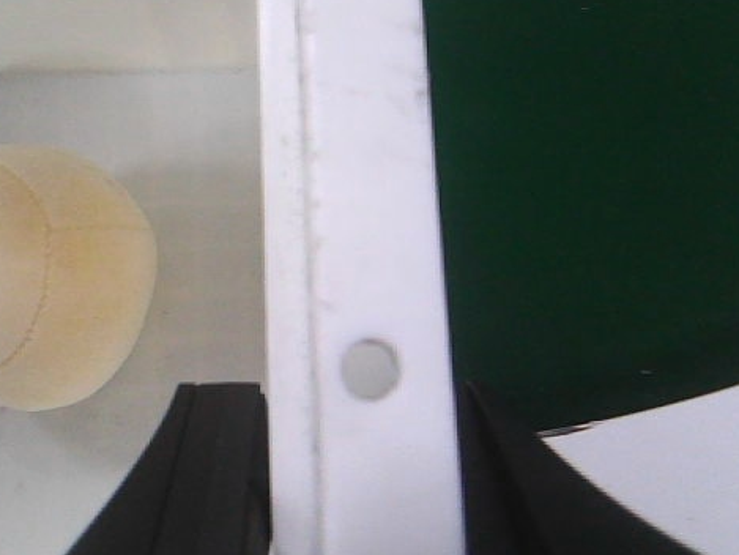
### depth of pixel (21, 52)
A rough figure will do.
Maybe 0.30 m.

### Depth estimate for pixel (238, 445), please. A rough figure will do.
Roughly 0.09 m from the viewpoint.

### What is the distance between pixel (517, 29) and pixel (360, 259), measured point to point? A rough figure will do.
It's about 0.34 m.

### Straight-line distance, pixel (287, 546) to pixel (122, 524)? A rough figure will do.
Around 0.02 m.

